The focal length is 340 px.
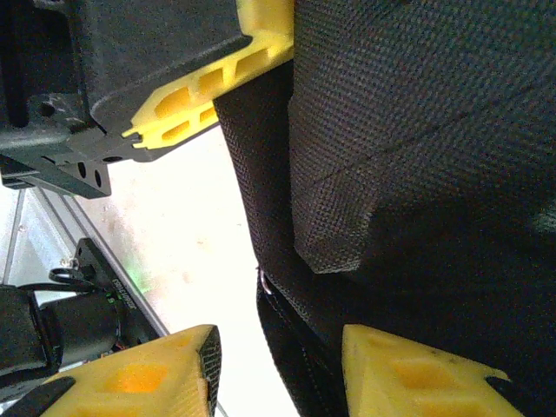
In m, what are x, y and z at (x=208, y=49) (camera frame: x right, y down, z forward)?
(-0.014, -0.033, 0.069)

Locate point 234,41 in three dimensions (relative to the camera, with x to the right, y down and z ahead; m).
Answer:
(-0.009, -0.035, 0.070)

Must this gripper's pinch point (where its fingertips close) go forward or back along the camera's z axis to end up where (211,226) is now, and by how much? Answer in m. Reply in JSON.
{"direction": "forward", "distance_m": 0.176}

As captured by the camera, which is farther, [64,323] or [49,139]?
[64,323]

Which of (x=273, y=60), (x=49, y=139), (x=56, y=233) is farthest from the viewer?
(x=56, y=233)

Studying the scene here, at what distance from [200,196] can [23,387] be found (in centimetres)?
19.6

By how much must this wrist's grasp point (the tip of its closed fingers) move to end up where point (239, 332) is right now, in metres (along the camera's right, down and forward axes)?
(-0.030, 0.055, 0.163)

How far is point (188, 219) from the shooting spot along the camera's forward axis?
0.938ft

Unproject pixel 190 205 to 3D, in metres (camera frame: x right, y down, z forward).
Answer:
(-0.073, -0.006, 0.284)

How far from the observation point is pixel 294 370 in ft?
0.34

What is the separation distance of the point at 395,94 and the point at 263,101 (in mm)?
39

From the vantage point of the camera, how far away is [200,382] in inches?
2.92

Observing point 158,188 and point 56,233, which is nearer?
point 158,188

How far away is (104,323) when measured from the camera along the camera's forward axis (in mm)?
324

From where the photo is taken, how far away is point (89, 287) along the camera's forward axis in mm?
354

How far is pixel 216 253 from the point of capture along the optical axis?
0.27 m

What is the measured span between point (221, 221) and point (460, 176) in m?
0.21

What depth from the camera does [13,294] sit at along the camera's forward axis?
279 millimetres

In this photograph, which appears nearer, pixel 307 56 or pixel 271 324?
pixel 307 56

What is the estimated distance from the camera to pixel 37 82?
0.07m

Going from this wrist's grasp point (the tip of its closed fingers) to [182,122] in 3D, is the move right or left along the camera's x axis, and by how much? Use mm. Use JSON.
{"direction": "left", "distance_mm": 26}

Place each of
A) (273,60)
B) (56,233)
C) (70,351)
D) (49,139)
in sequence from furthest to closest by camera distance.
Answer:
(56,233) > (70,351) > (273,60) > (49,139)

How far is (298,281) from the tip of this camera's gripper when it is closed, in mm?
17

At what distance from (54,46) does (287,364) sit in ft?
0.33

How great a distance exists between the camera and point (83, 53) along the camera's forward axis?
0.219 feet

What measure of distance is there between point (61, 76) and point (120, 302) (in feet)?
1.03
